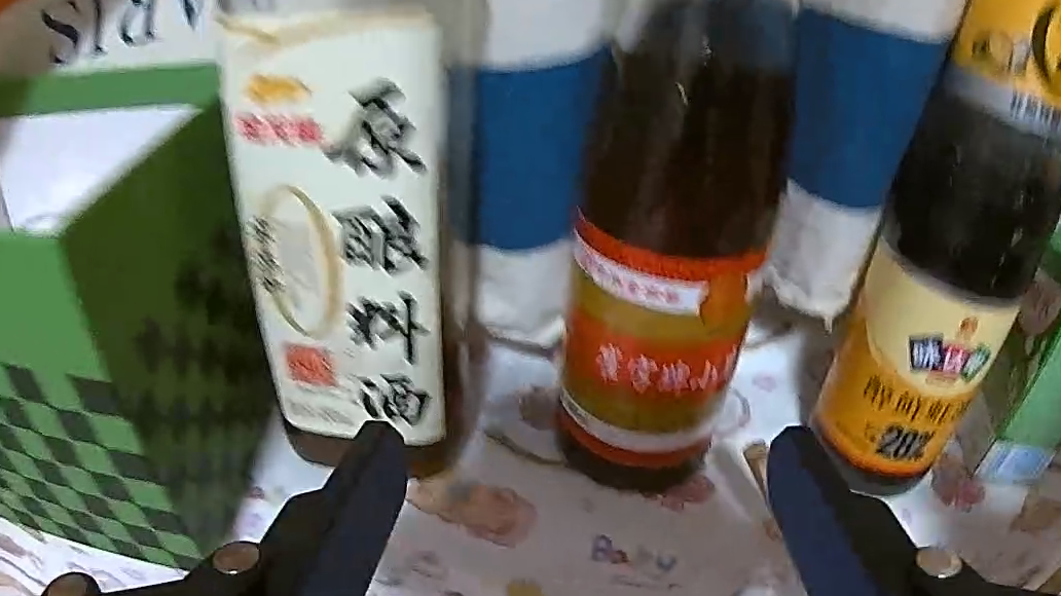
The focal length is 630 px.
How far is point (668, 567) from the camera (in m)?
0.206
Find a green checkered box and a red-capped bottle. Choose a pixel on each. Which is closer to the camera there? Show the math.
Green checkered box: at (45, 315), depth: about 10.6 cm
Red-capped bottle: at (690, 135), depth: about 16.2 cm
Depths: 10.6 < 16.2
Closer: green checkered box
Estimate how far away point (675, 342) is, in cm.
18.7
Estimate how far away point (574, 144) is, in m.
0.189
